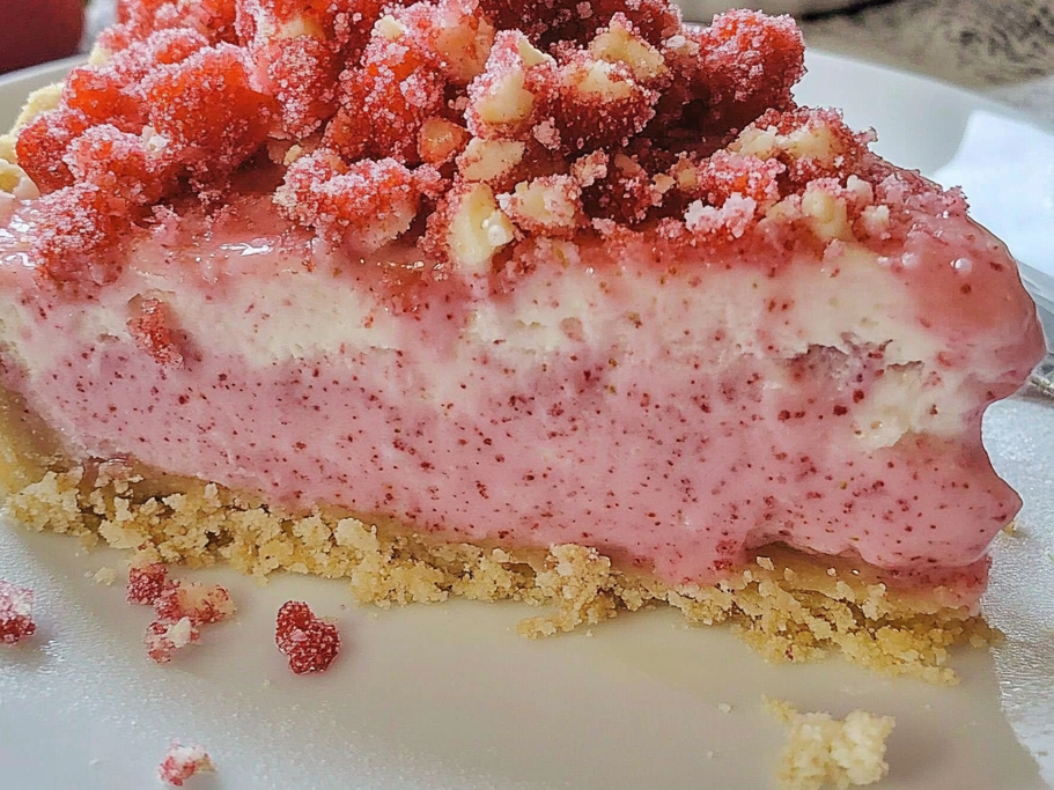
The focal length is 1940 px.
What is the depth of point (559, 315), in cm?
21.0
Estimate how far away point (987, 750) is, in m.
0.20
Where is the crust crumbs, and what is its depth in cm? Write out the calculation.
Location: (828, 748)
Edges: (785, 748), (885, 748)
Apparent size = 885 - 785 = 100 px
Real size ≈ 1.0 cm
Distance = focal length × real size / apparent size = 1940 × 1.0 / 100 = 19.4 cm
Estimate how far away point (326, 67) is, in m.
0.22
